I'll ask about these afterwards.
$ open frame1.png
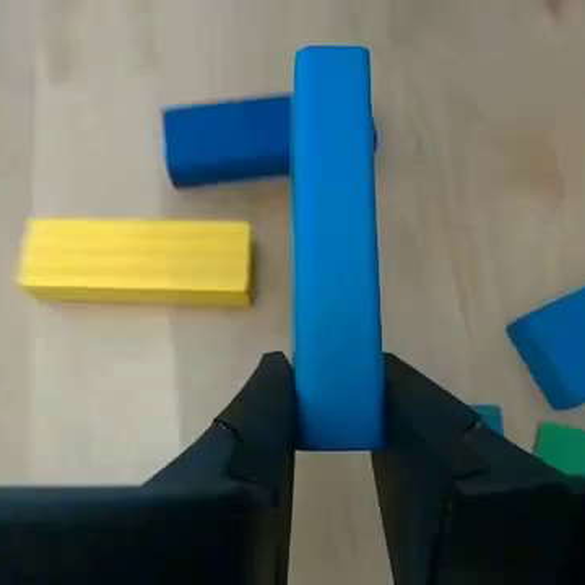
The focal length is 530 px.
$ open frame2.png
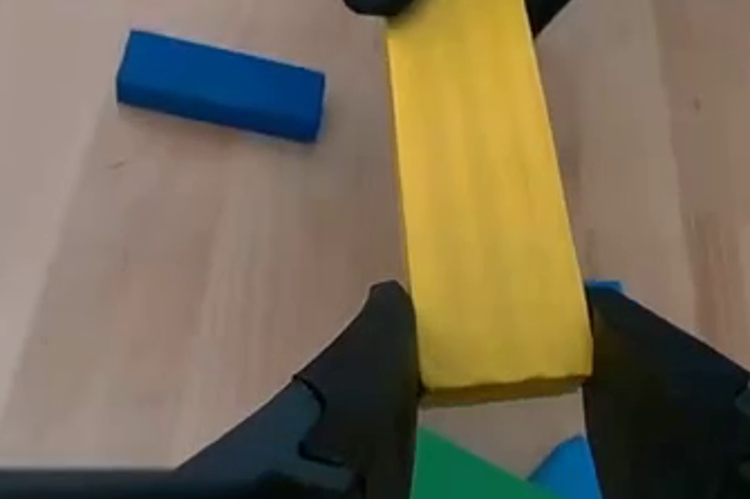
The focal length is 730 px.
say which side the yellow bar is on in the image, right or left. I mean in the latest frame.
Right
